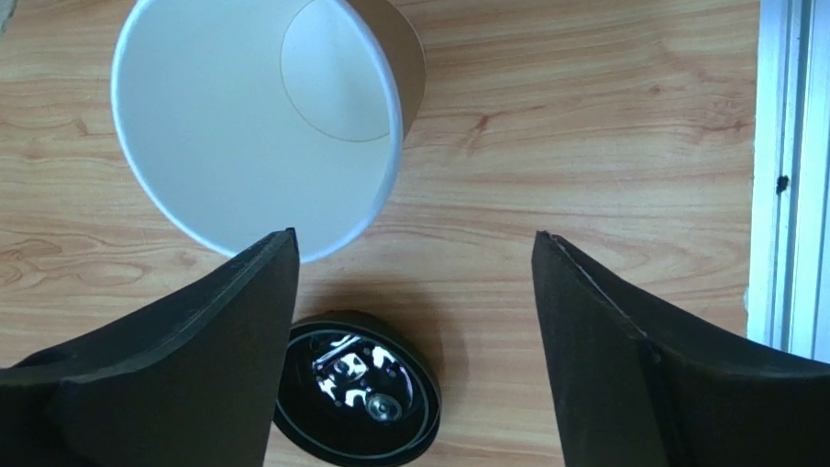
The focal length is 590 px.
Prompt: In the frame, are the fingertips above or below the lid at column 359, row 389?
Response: Above.

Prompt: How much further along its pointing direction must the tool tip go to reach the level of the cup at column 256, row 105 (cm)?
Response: 8.9 centimeters.

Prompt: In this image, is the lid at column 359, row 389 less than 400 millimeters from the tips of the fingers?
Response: Yes.

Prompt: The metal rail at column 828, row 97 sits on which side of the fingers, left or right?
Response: Right.

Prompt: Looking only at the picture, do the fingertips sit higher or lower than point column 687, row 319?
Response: Higher.

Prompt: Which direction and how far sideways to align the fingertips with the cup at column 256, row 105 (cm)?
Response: Left 6.3 centimeters.

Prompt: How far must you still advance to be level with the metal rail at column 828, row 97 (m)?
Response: 0.075 meters.

